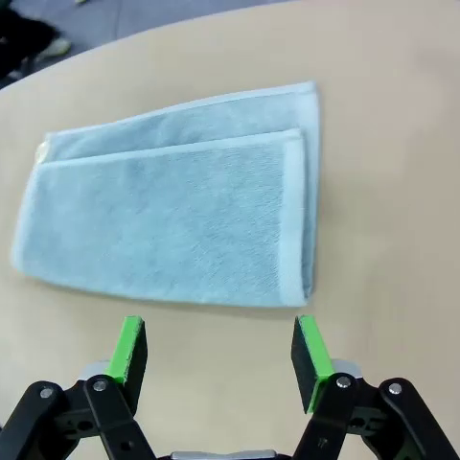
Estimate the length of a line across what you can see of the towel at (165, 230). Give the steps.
True size ≈ 18.8 cm
Opposite edges: (163, 300), (169, 107)
Size in the image = sqrt((169 - 163)^2 + (300 - 107)^2) = 193 px
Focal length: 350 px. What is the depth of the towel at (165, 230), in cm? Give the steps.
Distance = focal length * true size / size in the image = 350 * 18.8 / 193 = 34.1 cm
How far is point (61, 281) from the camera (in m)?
0.39
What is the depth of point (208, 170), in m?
0.30
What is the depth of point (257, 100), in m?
0.28
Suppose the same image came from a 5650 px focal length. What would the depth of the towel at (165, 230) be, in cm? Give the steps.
Distance = focal length * true size / size in the image = 5650 * 18.8 / 193 = 550.4 cm
